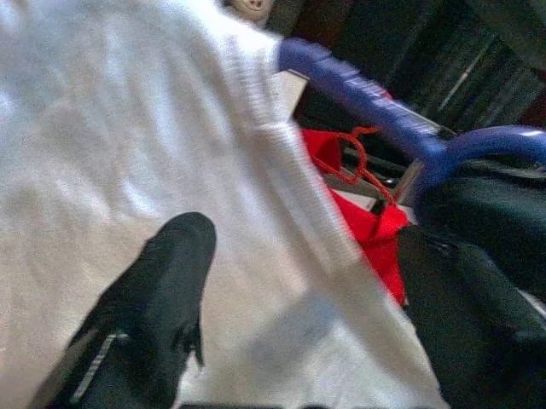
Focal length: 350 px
Which one's further back, the spot at pixel (162, 238) or the spot at pixel (268, 189)?
Answer: the spot at pixel (268, 189)
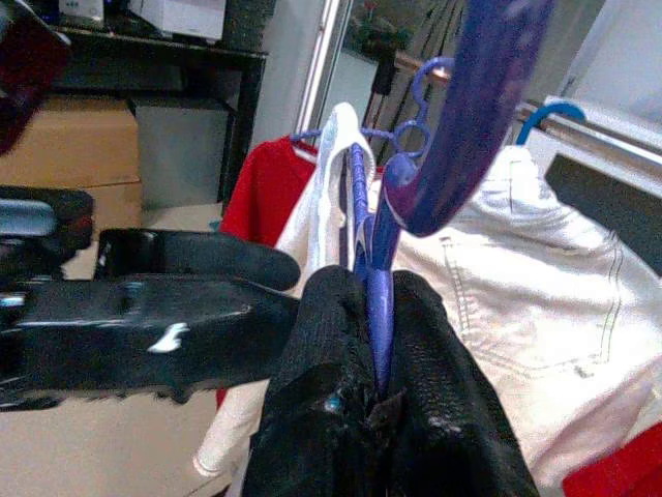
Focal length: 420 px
Which one's further back, the spot at pixel (78, 327) or the spot at pixel (457, 243)?
Answer: the spot at pixel (457, 243)
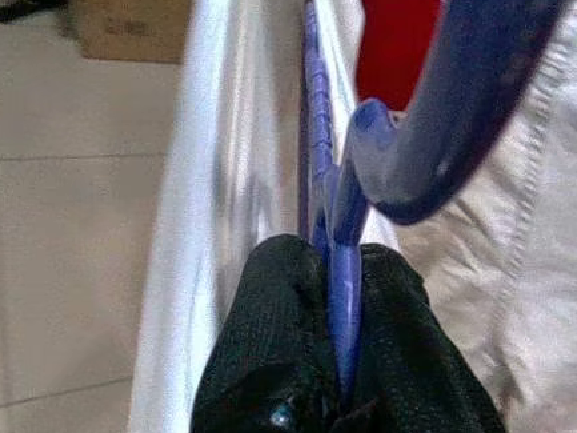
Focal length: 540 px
Which one's further back, the spot at pixel (513, 199) or the spot at pixel (485, 412)?
Answer: the spot at pixel (513, 199)
